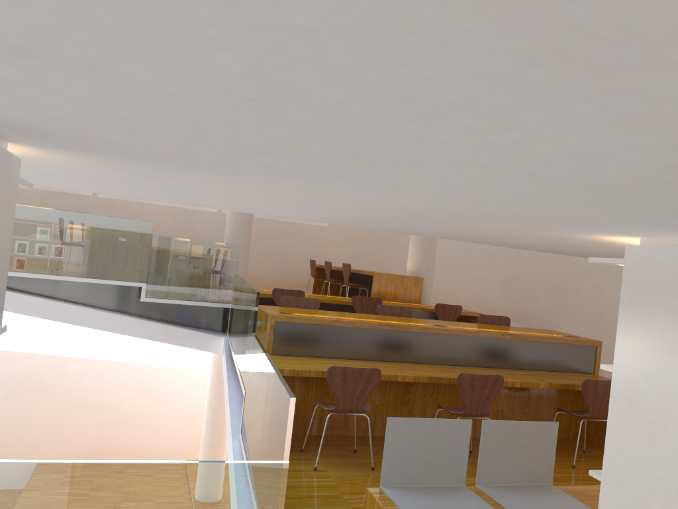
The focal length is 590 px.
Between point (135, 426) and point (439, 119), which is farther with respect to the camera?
point (135, 426)

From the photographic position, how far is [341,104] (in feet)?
2.14

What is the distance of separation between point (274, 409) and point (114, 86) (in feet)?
8.21

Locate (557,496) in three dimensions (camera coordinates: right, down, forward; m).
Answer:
(1.09, 1.20, 2.93)

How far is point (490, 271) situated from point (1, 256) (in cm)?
943

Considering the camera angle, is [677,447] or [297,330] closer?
[677,447]

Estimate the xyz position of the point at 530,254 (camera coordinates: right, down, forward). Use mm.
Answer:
(2939, -5, 9034)

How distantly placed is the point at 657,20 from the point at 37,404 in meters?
11.6

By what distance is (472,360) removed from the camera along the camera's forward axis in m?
5.12

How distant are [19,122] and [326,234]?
10.8 meters

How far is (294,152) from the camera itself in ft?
3.23

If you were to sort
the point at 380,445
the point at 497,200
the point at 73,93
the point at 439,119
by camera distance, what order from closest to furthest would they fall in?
the point at 439,119 → the point at 73,93 → the point at 497,200 → the point at 380,445

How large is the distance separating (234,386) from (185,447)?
6.05 meters

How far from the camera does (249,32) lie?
1.53 feet

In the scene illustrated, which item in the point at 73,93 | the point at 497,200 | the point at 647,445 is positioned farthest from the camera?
the point at 647,445

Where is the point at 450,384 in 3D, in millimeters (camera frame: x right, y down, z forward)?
(950, 1108, 5002)

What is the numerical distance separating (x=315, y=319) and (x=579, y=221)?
3.32 m

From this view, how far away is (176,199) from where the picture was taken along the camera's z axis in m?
2.31

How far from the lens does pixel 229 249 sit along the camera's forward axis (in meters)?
7.56

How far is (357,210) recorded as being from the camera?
1900 millimetres

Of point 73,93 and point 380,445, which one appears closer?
point 73,93

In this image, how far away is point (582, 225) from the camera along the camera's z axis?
5.27ft

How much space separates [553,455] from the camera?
3.08 meters
